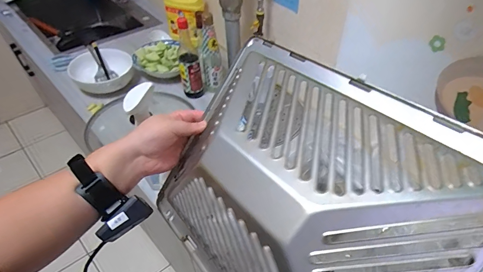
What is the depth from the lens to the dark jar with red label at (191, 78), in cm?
105.8
